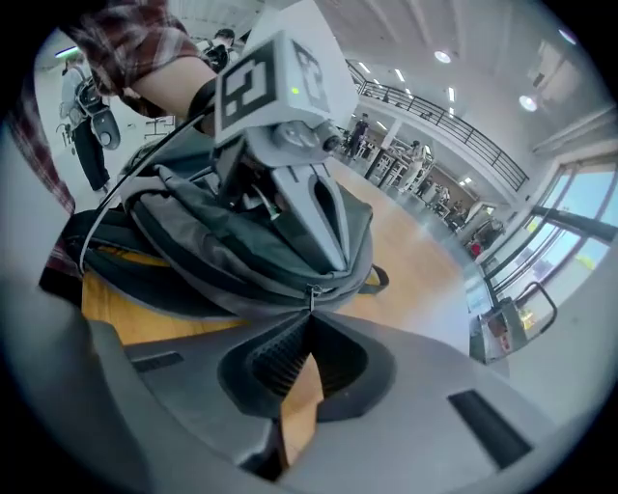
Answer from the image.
[request] For this image, determine the depth of point (360, 191). Measure in inches. Leave out the unit.
[reply] 25.5
[request] depth of point (358, 191)
Measure in inches. Leave out the unit.
[reply] 25.2
[request] How far are point (360, 191) and point (358, 191) from each other in inches? Leave out the unit.
[reply] 0.6
